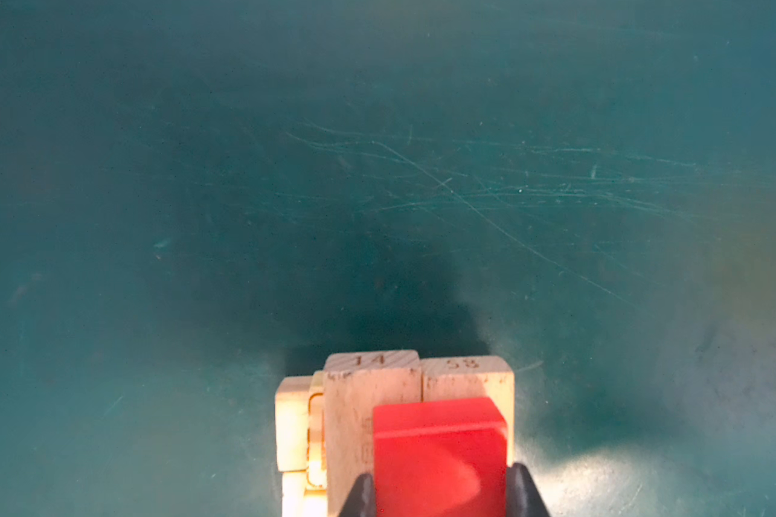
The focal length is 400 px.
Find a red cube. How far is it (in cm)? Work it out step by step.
Pixel: (439, 443)
Edge pixels: (374, 482), (505, 476)
Apparent span = sqrt((505 - 374)^2 + (482 - 476)^2) = 131 px
Actual span ≈ 2.9 cm
Depth = focal length * actual span / apparent span = 400 * 2.9 / 131 = 8.9 cm
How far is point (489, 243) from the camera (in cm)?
14.5
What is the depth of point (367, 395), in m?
0.10
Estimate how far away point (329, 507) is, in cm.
10.5
